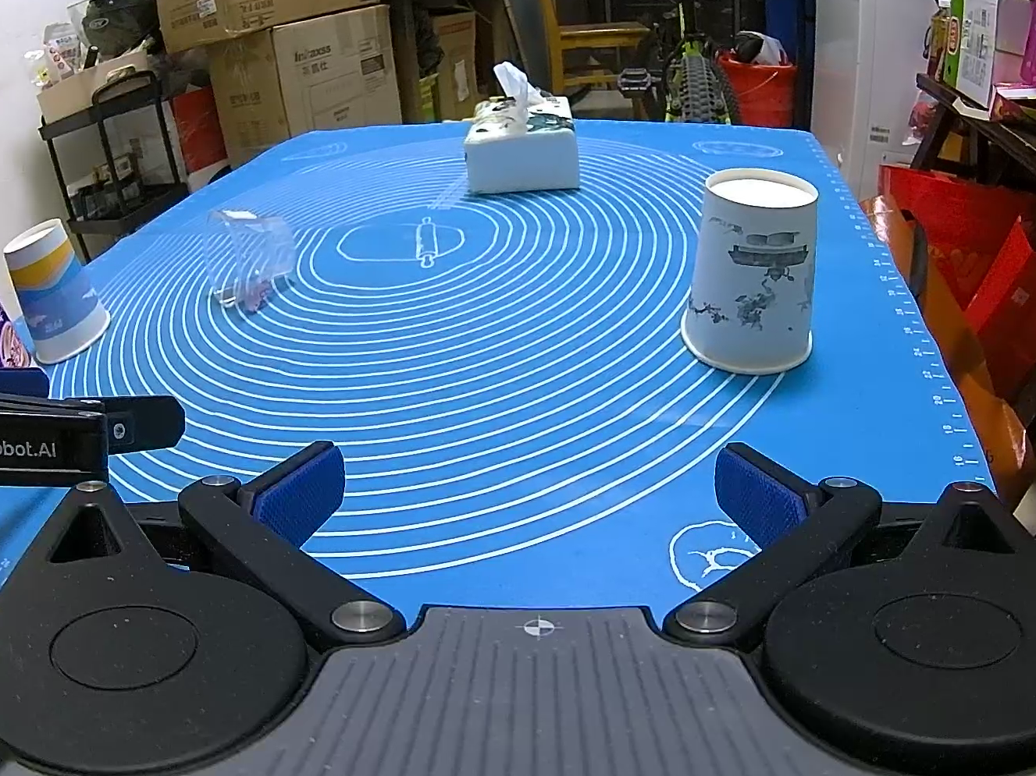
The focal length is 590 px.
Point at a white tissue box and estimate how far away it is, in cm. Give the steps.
Position in the image: (521, 147)
Opposite edges: (464, 147), (576, 141)
Apparent span = √((576 − 464)² + (147 − 141)²) = 112 px
Physical span ≈ 8.9 cm
Depth = focal length × physical span ÷ apparent span = 590 × 8.9 ÷ 112 = 46.9 cm
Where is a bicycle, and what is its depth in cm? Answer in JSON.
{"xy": [689, 94], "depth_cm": 80.1}
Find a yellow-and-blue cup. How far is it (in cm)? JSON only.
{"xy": [65, 316], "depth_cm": 30.3}
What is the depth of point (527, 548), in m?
0.187
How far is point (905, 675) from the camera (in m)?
0.040
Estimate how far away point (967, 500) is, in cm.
7.2
